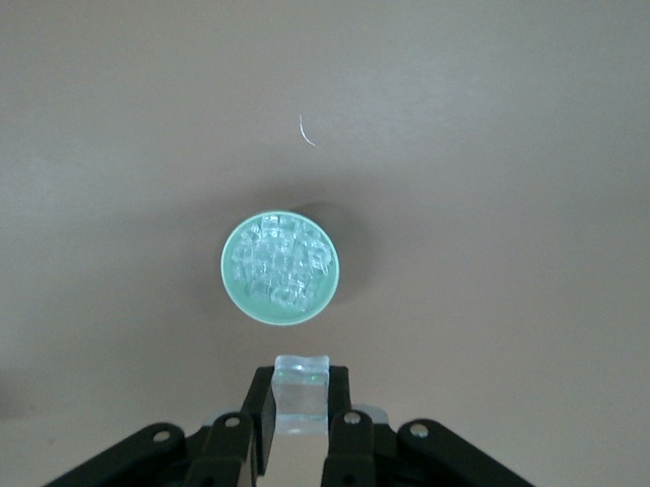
(1) The surface at (287, 442): how much farther than the surface at (377, 226)? Roughly is fine.
Solution: 8cm.
(2) depth of the bowl at (232, 289)
Roughly is fine.
Solution: 45cm.
(3) I need the actual distance from the surface at (287, 442) to the bowl at (232, 289), not the on-screen one. Roughly is fine.
Solution: 26cm.
(4) how far apart the surface at (510, 352) and the surface at (377, 226)
Roughly is fine.
Solution: 24cm.
